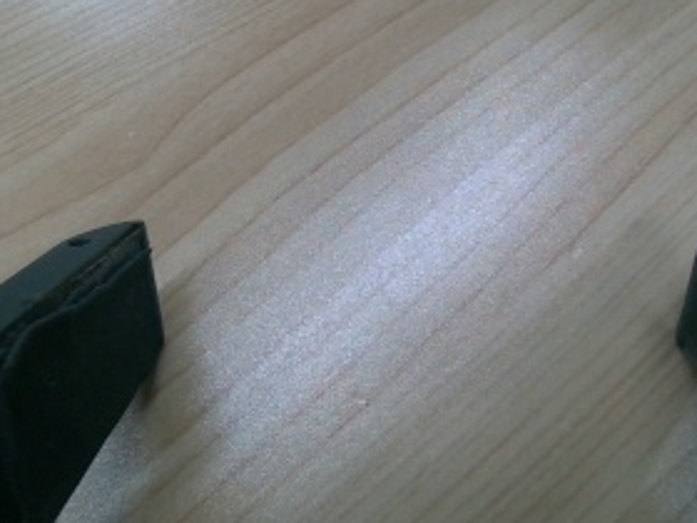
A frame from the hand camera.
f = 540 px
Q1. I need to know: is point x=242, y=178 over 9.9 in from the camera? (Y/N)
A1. N

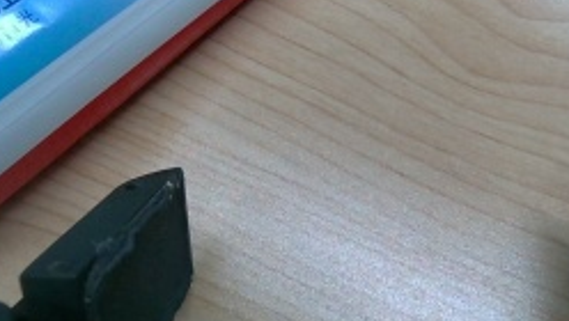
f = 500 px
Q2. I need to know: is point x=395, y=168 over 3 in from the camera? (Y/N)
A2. Y

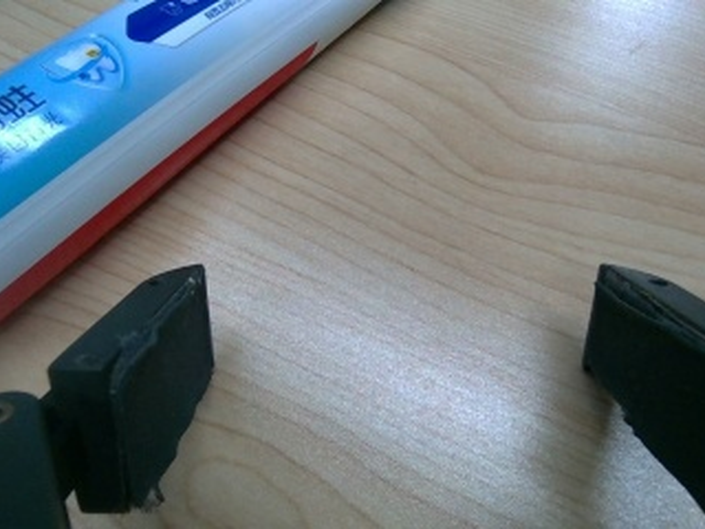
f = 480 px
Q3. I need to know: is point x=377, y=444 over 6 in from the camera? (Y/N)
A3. N

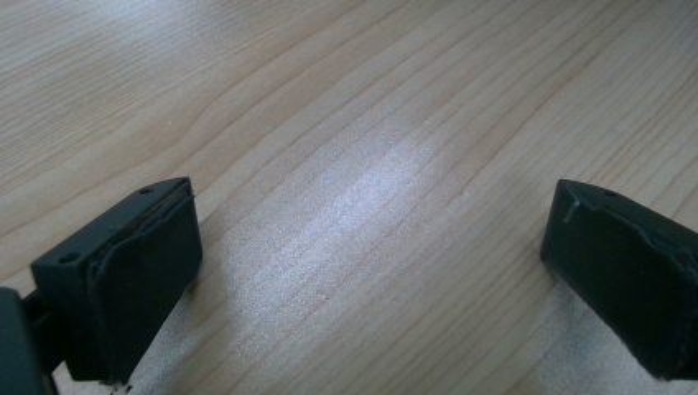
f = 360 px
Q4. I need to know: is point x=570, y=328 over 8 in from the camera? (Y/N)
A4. N

